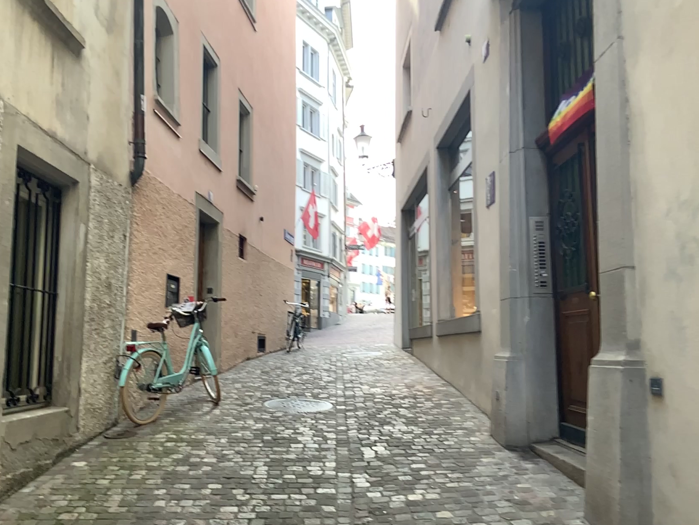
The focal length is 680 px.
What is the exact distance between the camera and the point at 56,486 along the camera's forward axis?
163 inches

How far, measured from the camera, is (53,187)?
4749 mm

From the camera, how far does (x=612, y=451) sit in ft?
10.6

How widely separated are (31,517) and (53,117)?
2620 mm

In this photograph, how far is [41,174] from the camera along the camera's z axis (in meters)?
4.54

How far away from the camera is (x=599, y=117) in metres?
3.71

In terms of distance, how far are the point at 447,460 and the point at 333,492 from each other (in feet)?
3.25

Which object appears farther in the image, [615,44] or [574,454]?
[574,454]

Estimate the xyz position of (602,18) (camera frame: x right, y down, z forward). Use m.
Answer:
(1.38, -1.33, 3.77)

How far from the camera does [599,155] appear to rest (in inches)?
146

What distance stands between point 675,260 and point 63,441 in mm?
4144

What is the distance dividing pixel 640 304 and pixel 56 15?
13.6 feet

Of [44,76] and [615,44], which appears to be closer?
[615,44]

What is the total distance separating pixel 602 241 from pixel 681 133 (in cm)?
79

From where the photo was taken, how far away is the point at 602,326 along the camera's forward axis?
11.7 feet

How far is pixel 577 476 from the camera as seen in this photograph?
426 cm

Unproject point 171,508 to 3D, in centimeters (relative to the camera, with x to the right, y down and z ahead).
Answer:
(-101, 139, 379)

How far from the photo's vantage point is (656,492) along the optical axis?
3.17 metres

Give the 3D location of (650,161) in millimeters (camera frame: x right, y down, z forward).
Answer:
(1418, -474, 3252)

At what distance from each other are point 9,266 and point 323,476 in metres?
2.38
